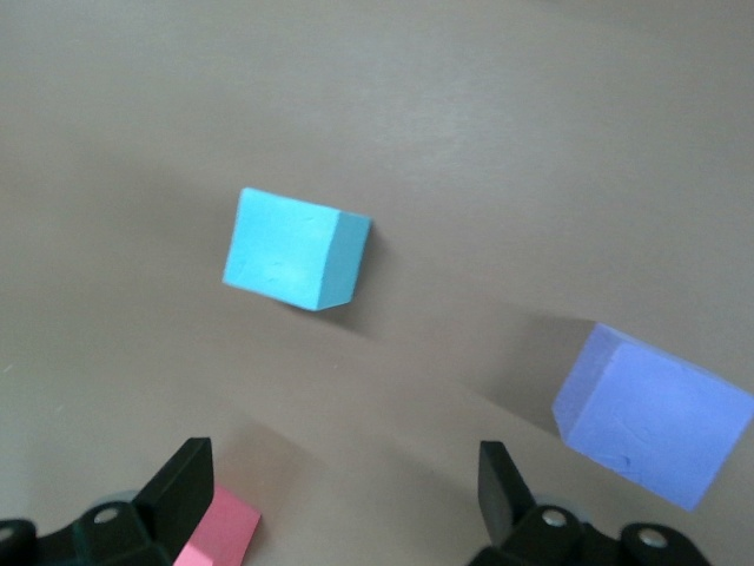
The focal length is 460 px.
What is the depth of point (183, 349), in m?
0.36
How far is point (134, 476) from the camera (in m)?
0.38
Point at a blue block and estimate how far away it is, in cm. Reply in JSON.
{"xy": [650, 415], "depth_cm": 21.0}
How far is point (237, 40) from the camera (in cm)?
33.1
